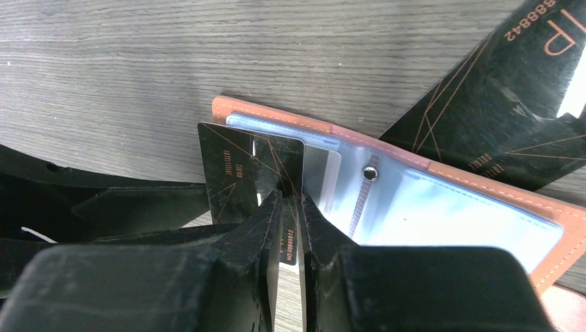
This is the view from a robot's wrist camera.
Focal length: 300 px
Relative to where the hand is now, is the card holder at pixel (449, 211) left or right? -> Right, that's it.
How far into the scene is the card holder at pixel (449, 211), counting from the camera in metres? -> 0.11 meters from the camera.
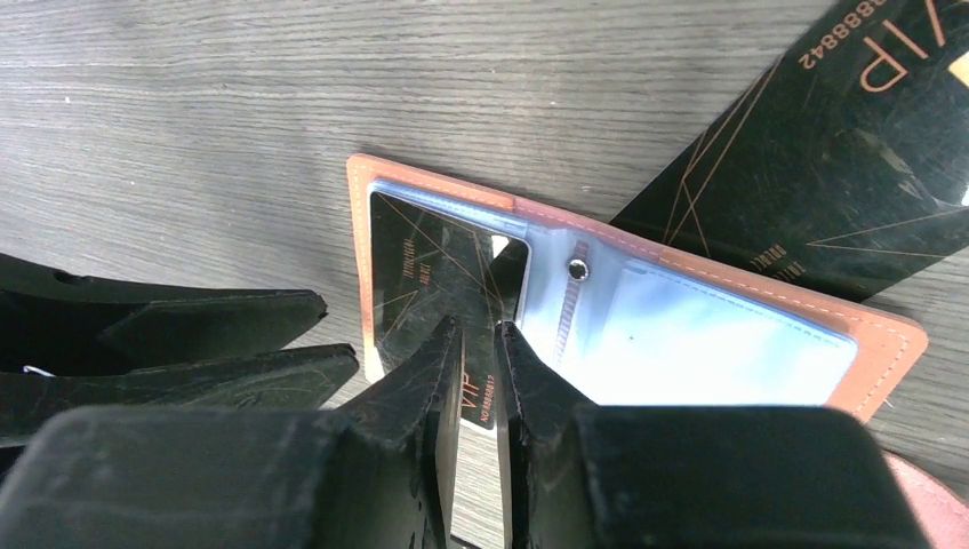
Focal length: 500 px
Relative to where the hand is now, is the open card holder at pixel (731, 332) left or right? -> Right, that's it.
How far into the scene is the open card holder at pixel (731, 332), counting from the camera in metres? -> 0.12 meters from the camera.
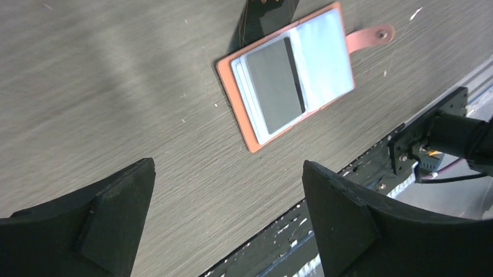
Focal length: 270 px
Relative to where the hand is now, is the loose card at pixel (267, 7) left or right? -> Right, that's it.
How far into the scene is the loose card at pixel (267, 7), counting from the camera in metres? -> 0.25 meters from the camera.
